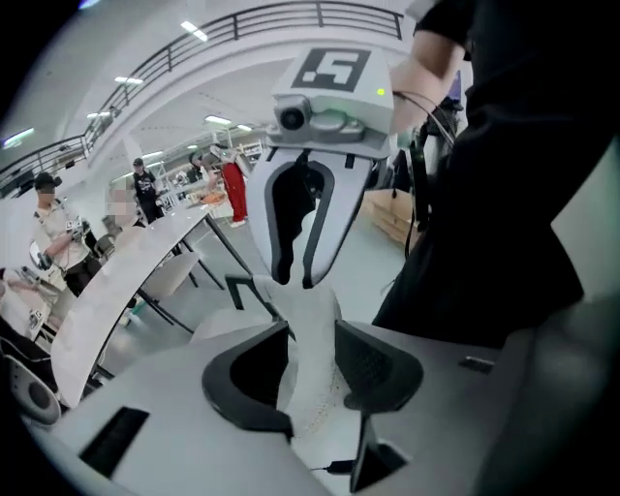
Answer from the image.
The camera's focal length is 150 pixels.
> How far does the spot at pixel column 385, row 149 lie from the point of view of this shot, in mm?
Approximately 105 mm
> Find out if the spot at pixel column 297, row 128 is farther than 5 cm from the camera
Yes
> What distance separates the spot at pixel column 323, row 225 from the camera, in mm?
Approximately 108 mm
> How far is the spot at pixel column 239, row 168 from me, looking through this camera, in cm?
Approximately 170.5 cm
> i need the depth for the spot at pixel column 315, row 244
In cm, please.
Approximately 10.8 cm
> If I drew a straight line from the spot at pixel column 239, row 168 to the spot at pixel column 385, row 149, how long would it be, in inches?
Approximately 84.4 in
